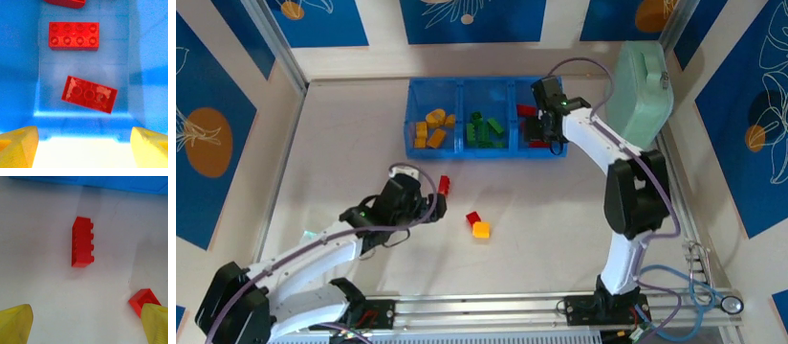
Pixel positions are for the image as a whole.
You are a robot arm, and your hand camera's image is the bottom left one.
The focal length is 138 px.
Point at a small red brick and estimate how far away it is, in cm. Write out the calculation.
Location: (144, 300)
Endpoints: (133, 309), (154, 294)
Apparent size = √((154 - 133)² + (309 - 294)²) = 26 px
Physical size ≈ 3.5 cm
Distance = focal length · physical size / apparent size = 138 · 3.5 / 26 = 18.6 cm
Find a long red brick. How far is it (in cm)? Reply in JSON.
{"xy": [82, 247], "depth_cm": 17.3}
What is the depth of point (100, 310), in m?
0.191
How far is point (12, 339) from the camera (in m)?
0.071
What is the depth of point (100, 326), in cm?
18.6
